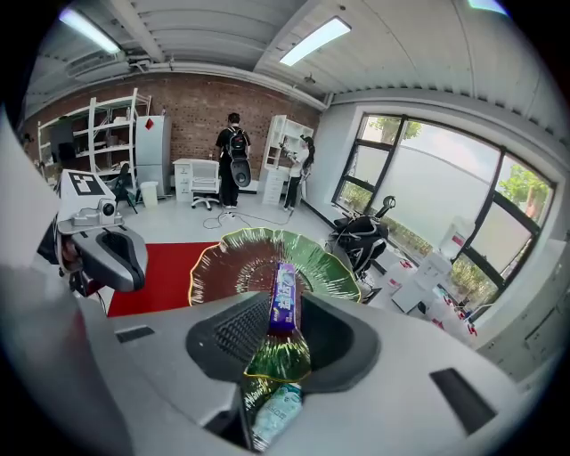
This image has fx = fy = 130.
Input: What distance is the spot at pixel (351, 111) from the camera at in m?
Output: 2.2 m
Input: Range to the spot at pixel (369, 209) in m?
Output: 2.4 m
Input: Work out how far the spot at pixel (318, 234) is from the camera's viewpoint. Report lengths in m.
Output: 2.5 m
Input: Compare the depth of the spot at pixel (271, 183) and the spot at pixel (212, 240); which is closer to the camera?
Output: the spot at pixel (212, 240)
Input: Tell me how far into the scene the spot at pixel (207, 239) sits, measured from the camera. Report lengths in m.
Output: 1.6 m
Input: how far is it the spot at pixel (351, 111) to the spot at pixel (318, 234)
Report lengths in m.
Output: 2.7 m
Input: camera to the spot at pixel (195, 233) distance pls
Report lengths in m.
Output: 1.6 m
